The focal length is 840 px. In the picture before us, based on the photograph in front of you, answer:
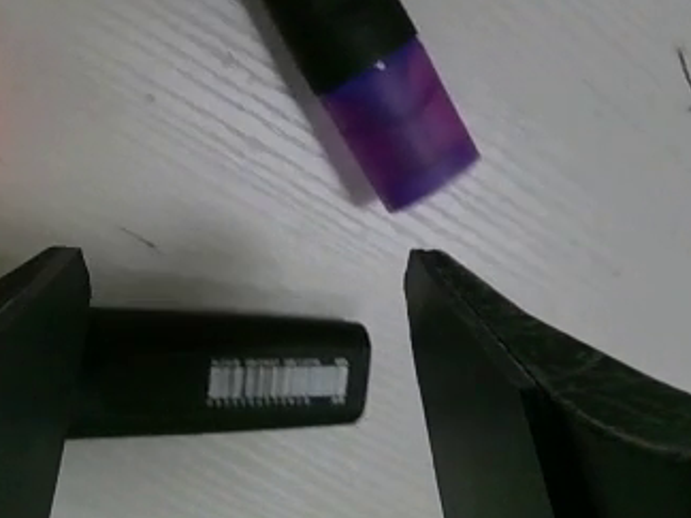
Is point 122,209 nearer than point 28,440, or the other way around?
point 28,440

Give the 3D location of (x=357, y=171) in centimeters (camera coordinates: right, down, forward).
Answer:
(0.3, -2.1, 19.7)

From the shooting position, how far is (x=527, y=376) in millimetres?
91

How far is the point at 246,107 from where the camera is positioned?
184mm

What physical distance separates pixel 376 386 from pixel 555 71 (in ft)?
0.300

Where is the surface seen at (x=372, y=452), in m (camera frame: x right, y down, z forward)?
(0.006, 0.047, 0.210)

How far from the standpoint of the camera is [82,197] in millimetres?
174

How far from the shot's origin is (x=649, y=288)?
23.5 cm

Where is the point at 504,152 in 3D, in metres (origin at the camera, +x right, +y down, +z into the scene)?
(0.039, -0.027, 0.212)

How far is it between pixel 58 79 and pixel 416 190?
8.1cm

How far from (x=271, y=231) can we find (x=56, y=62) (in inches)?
2.37

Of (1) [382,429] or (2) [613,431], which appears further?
(1) [382,429]

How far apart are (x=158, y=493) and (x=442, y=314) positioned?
0.321 feet

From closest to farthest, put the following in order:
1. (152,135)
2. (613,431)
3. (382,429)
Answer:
(613,431)
(152,135)
(382,429)

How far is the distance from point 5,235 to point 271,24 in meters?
0.074

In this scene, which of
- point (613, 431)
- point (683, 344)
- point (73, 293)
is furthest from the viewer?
point (683, 344)

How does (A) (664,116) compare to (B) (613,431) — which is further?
(A) (664,116)

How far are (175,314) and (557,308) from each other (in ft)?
0.334

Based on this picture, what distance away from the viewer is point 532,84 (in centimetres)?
21.2

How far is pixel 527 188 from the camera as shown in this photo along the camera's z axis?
21.6cm

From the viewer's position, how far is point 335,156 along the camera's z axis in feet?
0.638

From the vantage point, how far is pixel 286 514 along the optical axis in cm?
20.4

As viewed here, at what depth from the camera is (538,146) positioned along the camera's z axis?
0.215 meters
